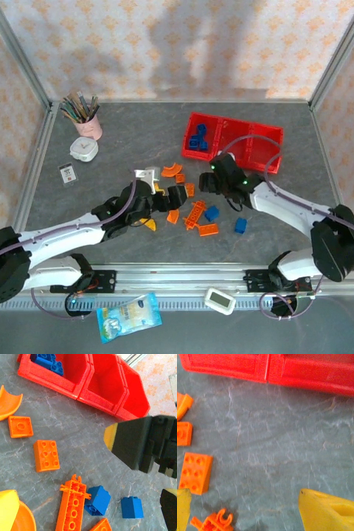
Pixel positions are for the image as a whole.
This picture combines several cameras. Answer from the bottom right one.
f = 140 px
1. Where along the depth axis is the orange brick at (195, 472), counting from the camera in centimeters? Reply in plain English.
Around 17.7 centimetres.
2. For my lab report, what is the width of the orange brick at (195, 472) in centimeters? Reply in plain English.
It's about 3.6 centimetres across.
